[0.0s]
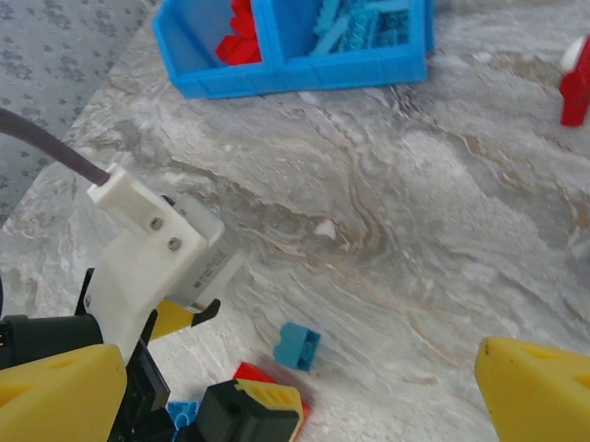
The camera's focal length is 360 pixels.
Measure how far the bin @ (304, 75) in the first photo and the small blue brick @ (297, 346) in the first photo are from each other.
Best guess: 27.4 centimeters.
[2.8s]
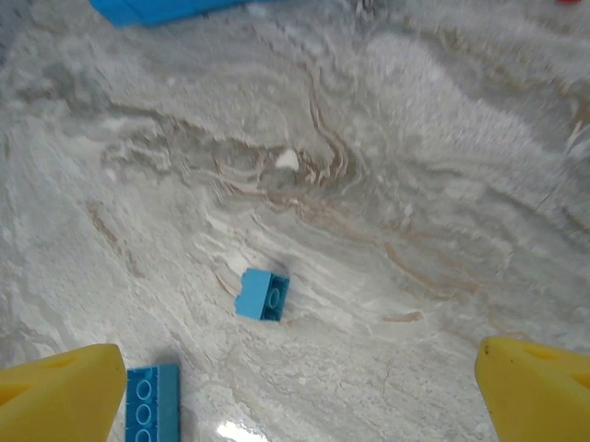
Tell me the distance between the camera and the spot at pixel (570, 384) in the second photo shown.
Somewhere near 6.5 centimeters.
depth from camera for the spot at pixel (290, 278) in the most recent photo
The camera is 26.3 centimeters from the spot at pixel (290, 278) in the most recent photo.
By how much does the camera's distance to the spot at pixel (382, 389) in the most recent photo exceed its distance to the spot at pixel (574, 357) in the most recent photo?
Looks like 14.3 centimeters.
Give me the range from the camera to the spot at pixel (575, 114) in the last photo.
Estimated at 22.1 centimeters.
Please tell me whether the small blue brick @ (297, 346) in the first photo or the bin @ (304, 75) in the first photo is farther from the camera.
Probably the bin.
